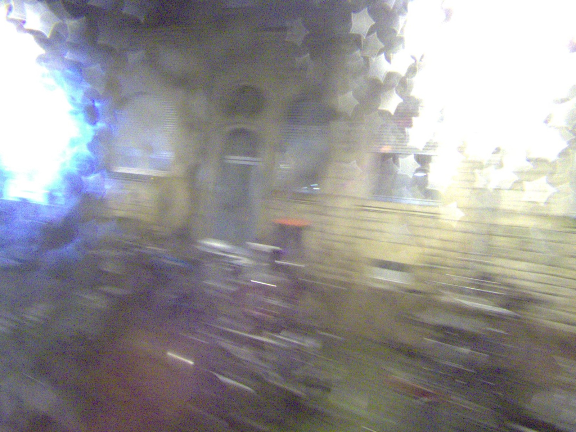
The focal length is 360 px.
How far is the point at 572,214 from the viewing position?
5.18 meters

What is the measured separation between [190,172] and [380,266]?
4.95 meters

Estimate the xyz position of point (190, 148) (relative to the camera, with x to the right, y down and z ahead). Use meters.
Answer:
(-2.31, -1.56, 8.66)

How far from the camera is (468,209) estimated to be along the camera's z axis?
611 centimetres

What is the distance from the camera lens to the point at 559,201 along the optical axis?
5267 millimetres

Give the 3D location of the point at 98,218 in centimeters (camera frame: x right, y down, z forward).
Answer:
(-283, 3, 547)

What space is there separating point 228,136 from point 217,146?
363 mm

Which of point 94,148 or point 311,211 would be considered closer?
point 94,148

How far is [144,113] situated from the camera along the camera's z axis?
9478 millimetres

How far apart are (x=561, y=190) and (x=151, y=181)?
27.6 feet

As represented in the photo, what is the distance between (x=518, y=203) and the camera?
18.3ft

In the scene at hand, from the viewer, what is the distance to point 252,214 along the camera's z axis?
27.1 feet

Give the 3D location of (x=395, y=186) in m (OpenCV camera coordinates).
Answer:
(2.20, -0.57, 7.15)

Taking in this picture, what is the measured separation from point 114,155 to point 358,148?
6.64m

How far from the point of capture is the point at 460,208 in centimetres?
620

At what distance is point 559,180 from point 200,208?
278 inches

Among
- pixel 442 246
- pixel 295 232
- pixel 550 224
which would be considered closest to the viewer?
pixel 550 224

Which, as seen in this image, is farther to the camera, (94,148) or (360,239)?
(360,239)

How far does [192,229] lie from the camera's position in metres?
8.56

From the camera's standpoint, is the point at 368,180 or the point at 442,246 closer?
the point at 442,246

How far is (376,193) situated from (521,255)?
9.06ft

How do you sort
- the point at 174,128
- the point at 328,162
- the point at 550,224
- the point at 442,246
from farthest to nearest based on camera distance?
the point at 174,128 → the point at 328,162 → the point at 442,246 → the point at 550,224

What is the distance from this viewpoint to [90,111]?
208 inches
